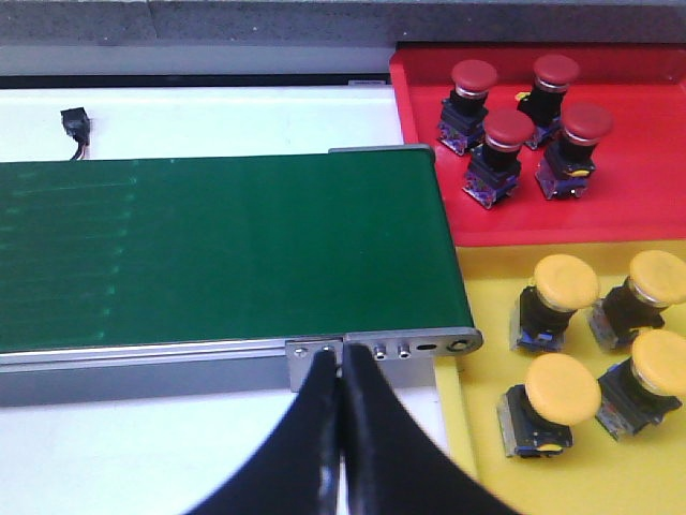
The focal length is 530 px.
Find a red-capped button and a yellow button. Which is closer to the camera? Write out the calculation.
Red-capped button: pixel (475, 75), depth ≈ 43.4 cm
Yellow button: pixel (563, 392), depth ≈ 27.3 cm
Comparison: 27.3 < 43.4
Answer: yellow button
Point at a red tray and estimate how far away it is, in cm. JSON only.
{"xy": [635, 197], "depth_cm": 45.4}
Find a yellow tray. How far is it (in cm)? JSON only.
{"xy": [629, 476], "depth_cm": 32.0}
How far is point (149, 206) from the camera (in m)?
0.351
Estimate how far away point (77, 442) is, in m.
0.327
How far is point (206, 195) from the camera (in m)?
0.359
